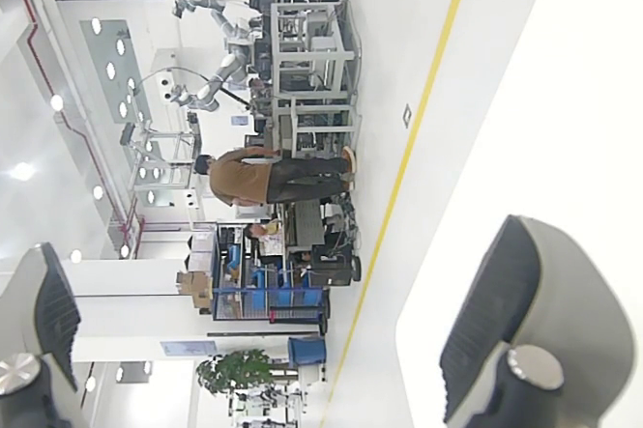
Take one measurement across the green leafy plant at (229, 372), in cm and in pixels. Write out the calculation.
Physical size ≈ 106.6 cm
Endpoints: (199, 379), (270, 364)
Apparent size = √((270 - 199)² + (379 - 364)²) = 73 px
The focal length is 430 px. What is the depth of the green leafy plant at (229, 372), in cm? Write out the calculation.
Depth = focal length × physical size / apparent size = 430 × 106.6 / 73 = 627.9 cm
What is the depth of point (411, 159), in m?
2.703
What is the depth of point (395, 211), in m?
3.038
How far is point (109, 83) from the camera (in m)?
6.914
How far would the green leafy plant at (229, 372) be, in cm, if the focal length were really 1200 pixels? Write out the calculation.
Depth = focal length × physical size / apparent size = 1200 × 106.6 / 73 = 1752.3 cm
